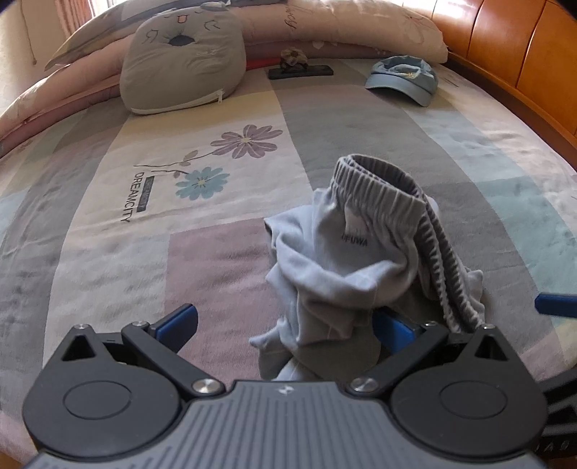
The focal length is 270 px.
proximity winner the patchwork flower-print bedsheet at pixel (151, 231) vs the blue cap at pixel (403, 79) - The patchwork flower-print bedsheet
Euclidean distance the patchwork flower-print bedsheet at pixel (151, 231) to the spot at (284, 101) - 360 millimetres
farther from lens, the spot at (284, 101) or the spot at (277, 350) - The spot at (284, 101)
